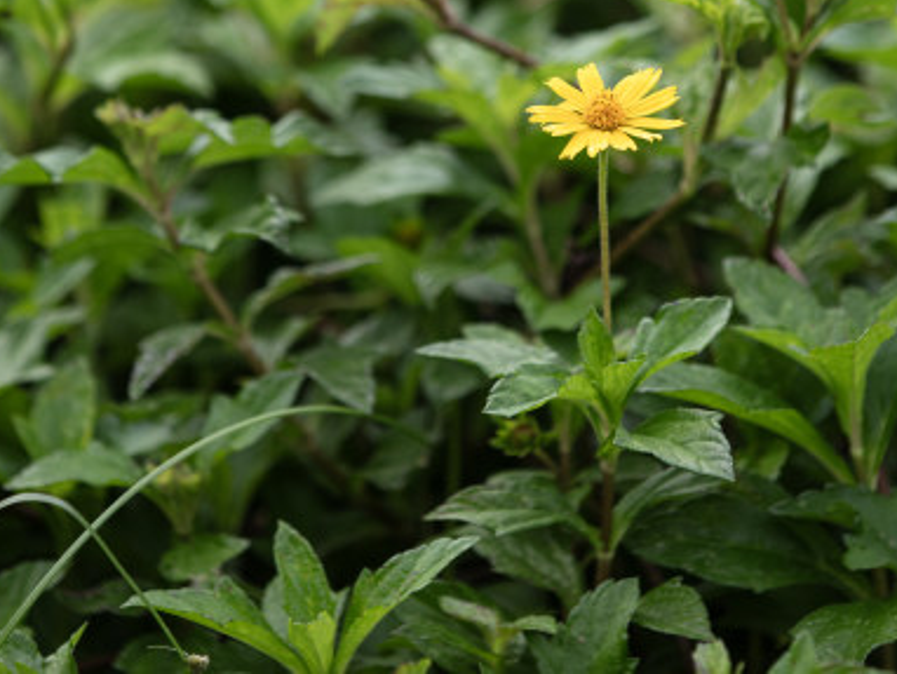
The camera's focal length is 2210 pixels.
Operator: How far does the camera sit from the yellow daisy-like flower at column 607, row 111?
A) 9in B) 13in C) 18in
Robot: B
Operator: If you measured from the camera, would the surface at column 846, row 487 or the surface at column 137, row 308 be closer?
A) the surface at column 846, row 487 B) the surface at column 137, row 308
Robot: A
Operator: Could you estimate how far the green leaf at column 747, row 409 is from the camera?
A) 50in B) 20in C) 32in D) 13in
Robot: D
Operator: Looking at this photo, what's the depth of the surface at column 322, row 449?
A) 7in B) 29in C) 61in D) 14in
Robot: D
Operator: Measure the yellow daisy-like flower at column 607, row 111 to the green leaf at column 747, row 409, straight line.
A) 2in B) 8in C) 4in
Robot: A
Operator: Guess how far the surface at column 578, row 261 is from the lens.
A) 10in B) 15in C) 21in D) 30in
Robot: B
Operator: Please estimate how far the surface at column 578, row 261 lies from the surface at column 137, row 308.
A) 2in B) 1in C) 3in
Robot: C
